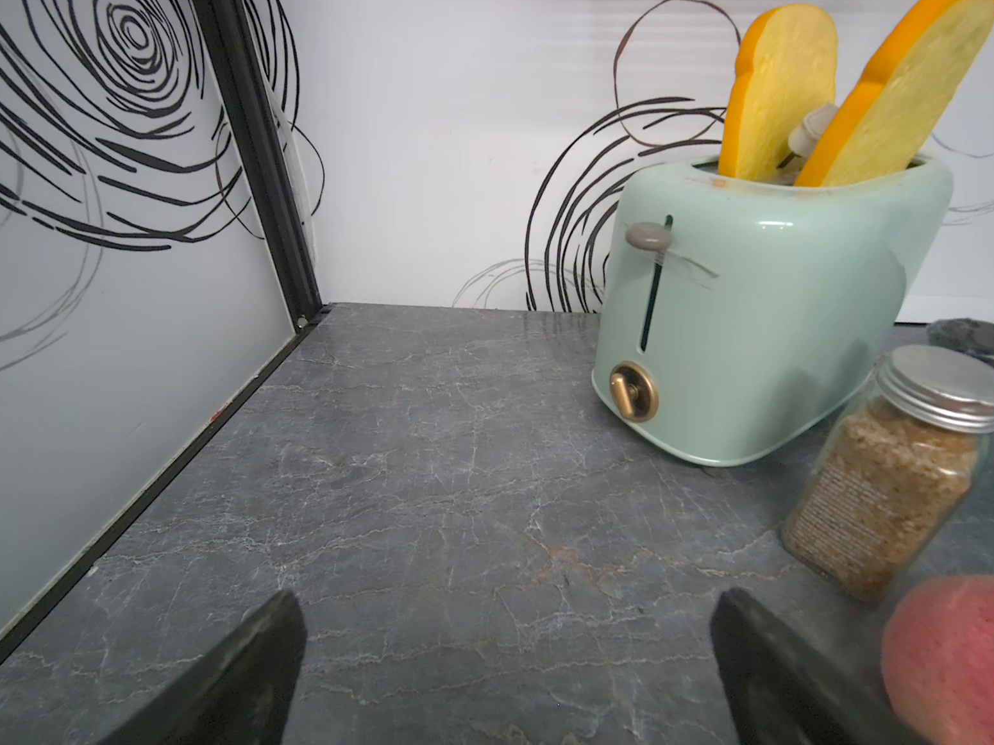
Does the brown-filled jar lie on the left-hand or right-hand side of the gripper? right
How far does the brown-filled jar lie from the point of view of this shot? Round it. around 18 centimetres
